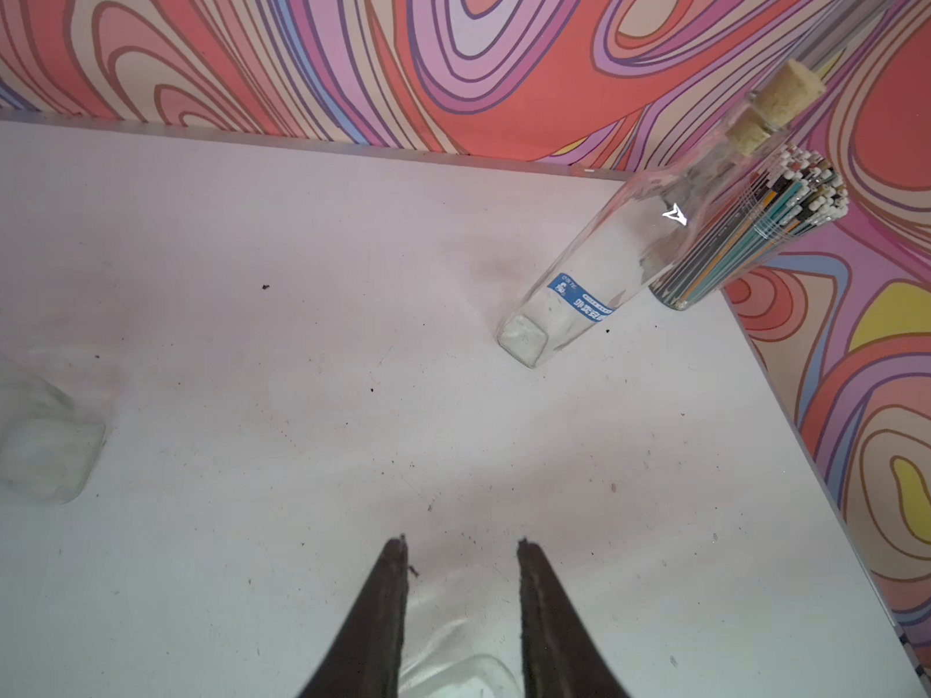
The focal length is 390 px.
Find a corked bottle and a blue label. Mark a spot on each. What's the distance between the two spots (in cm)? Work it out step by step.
Corked bottle: pixel (616, 260), depth ≈ 26.9 cm
Blue label: pixel (578, 298), depth ≈ 30.1 cm
Gap across the image ≈ 2.7 cm
Depth gap = 30.1 - 26.9 = 3.2 cm
Straight-line distance = √(gap across the image² + depth gap²) = √(2.7² + 3.2²) = 4.2 cm
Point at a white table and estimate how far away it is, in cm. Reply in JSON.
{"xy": [258, 254], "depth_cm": 34.8}
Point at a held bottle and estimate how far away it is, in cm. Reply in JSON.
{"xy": [459, 673], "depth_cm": 27.0}
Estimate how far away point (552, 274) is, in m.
0.310
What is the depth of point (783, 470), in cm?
47.0
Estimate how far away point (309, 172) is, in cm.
40.3
